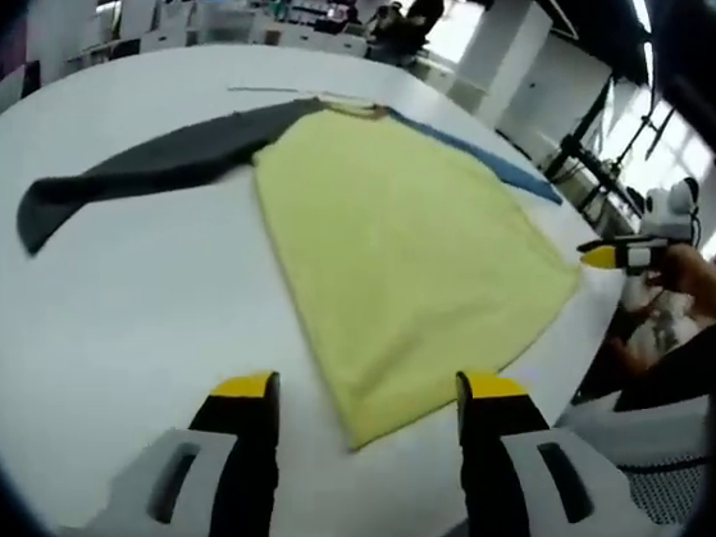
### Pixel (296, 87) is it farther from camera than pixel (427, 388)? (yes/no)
yes

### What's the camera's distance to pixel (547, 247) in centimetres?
about 30.9 centimeters

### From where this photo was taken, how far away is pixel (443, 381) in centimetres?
about 15.2 centimeters

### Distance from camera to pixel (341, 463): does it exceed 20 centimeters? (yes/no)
no

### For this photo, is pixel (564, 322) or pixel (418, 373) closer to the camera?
pixel (418, 373)

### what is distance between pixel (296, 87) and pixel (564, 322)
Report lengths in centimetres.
about 54.7 centimeters

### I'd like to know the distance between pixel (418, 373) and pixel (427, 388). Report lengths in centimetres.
about 1.1 centimeters

